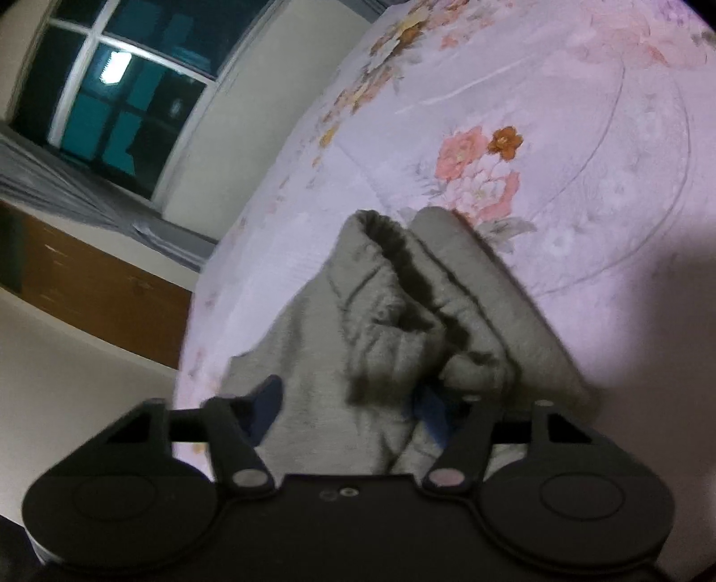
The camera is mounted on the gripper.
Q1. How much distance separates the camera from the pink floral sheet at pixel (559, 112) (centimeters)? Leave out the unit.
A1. 16.4

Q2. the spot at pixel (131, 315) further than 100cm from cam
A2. yep

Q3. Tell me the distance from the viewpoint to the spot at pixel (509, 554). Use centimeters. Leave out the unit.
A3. 3.7

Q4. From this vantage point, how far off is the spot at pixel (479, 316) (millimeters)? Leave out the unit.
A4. 146

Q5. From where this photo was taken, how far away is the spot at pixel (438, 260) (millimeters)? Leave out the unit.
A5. 177

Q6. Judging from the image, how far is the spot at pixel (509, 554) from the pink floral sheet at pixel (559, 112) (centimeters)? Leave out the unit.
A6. 23.9

